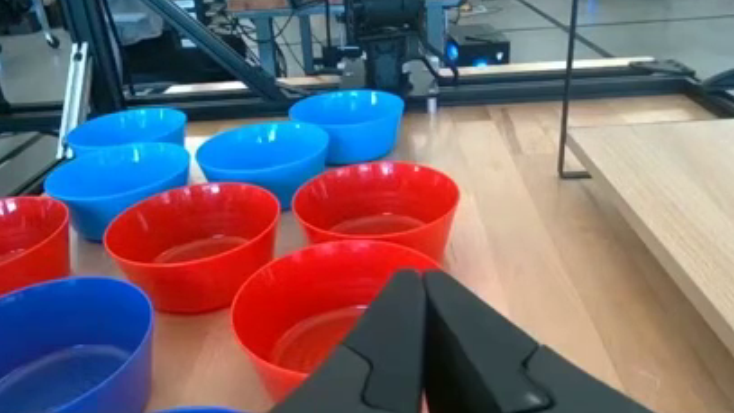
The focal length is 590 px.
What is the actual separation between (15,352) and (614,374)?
0.324 meters

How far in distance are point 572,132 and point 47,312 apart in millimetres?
397

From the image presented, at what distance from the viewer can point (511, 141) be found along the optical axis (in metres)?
0.577

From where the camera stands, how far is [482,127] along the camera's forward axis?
2.034ft

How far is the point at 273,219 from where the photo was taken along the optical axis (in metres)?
0.411

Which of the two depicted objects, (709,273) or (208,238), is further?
(208,238)

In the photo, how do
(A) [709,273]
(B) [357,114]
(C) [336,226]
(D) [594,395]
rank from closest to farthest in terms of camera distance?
(D) [594,395], (A) [709,273], (C) [336,226], (B) [357,114]

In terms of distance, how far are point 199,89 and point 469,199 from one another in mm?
429

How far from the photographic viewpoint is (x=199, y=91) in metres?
0.739

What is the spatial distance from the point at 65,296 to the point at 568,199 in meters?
0.361

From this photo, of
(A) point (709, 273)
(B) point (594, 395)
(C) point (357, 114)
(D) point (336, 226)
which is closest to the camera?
(B) point (594, 395)

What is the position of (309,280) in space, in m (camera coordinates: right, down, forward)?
(-0.034, 0.044, 0.345)

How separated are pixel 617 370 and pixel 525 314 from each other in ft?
0.200

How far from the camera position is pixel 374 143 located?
1.781ft

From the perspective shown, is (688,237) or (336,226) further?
(336,226)

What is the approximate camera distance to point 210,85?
74.8 cm

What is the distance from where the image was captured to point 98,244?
461mm

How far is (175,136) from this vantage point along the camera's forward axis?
0.562 metres

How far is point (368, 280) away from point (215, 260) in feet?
0.307

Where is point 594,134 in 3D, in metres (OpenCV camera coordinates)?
(0.184, -0.058, 0.467)

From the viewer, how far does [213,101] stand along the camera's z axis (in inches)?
28.06

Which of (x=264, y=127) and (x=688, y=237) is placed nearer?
(x=688, y=237)

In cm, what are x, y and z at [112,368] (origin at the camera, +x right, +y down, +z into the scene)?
(-14.1, 9.0, 32.3)
